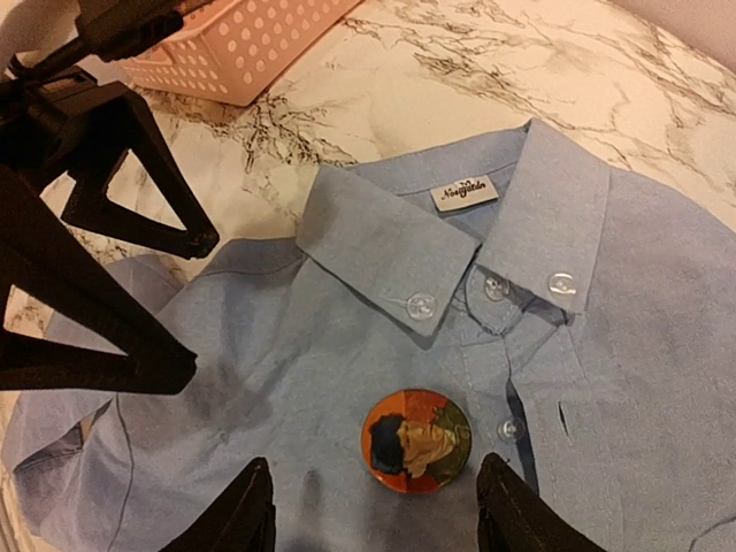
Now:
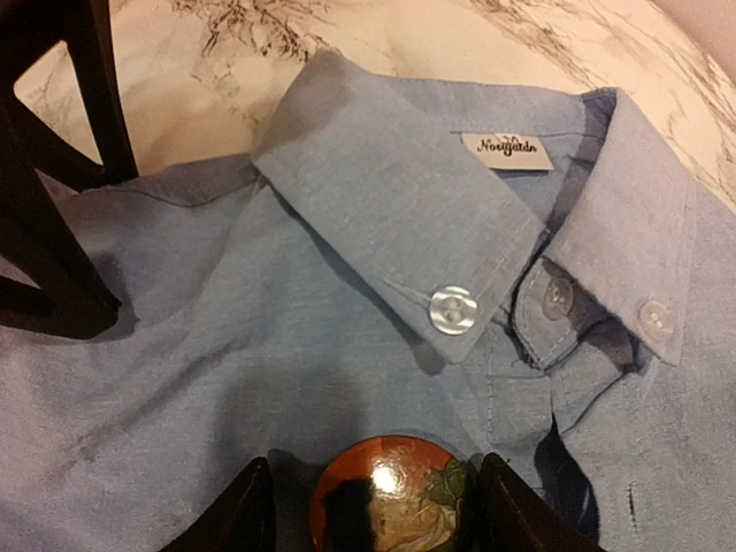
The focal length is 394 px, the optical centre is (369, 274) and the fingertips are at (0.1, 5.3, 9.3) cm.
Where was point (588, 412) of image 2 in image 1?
[532, 357]
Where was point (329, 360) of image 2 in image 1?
[360, 350]
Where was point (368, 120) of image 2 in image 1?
[358, 206]
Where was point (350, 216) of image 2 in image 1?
[357, 266]
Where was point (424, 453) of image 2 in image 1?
[430, 398]
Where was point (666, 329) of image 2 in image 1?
[570, 291]
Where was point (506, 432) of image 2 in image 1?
[480, 379]
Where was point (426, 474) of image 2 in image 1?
[433, 410]
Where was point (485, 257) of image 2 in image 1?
[438, 271]
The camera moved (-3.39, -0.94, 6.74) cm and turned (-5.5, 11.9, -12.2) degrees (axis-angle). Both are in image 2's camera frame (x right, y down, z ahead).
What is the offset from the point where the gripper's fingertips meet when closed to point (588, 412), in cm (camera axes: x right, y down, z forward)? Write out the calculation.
Same point in image 1: (532, 357)
Lens distortion: too large to triangulate
Depth by eye ≈ 9.3 cm
Right of the camera ≈ 6.1 cm
Down from the camera ≈ 3.8 cm
From the fingertips = (right, down, depth) − fingertips = (6.1, 3.8, 9.3) − (0.1, 5.3, 9.3) = (6.0, -1.5, 0.0) cm
Between the fingers? no
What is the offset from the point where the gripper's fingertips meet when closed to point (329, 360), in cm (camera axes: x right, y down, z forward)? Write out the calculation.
Same point in image 1: (360, 350)
Lens distortion: small
Corrected for the turn = (360, 350) rotated by (5.5, -11.9, 12.2) degrees = (265, 301)
Disparity in x = 265 − 329 = -64 px
Pixels from centre = 265 − 369 = -104 px
Depth = (focal length × move right − pixels from centre × move ahead) / disparity = (394 × (-3.39) − (-104) × 6.74) / (-64) = (-1335.66 − (-700.96)) / (-64) = -634.7 / (-64) = 9.9 cm
Right of the camera = (x − centre x) × depth / focal length = (329 − 369) × 9.9 / 394 = -1.0 cm
Down from the camera = (y − centre y) × depth / focal length = (360 − 274) × 9.9 / 394 = 2.2 cm
From the fingertips = (right, down, depth) − fingertips = (-1.0, 2.2, 9.9) − (0.1, 5.3, 9.3) = (-1.1, -3.1, 0.6) cm
Between the fingers? no
